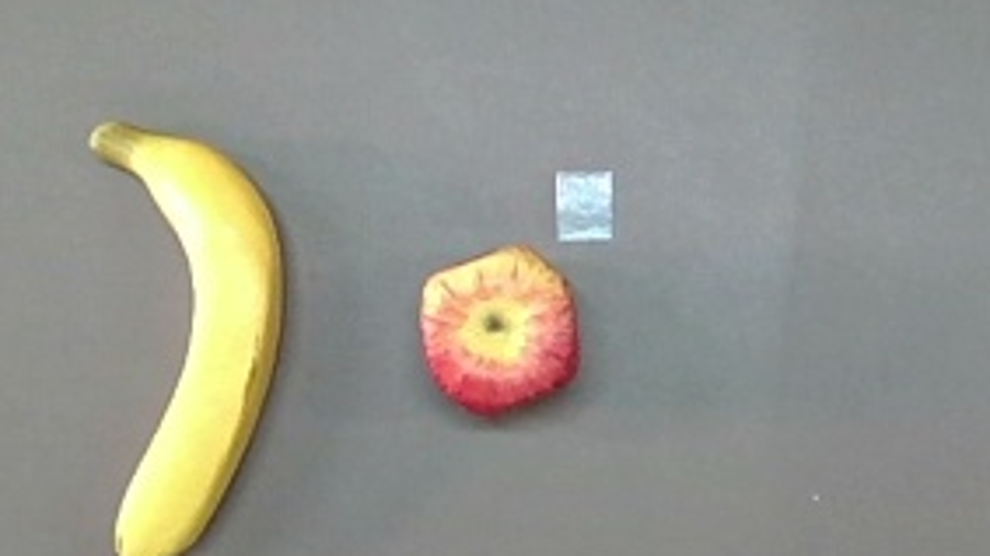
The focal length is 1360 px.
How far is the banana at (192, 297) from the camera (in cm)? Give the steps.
Actual span: about 16.3 cm
Edge pixels: (183, 137), (206, 524)
Span in the image = sqrt((206 - 183)^2 + (524 - 137)^2) = 388 px
Depth = focal length * actual span / span in the image = 1360 * 16.3 / 388 = 57.1 cm
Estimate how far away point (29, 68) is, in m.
0.584
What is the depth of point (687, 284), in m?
0.593
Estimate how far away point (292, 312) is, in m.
0.594
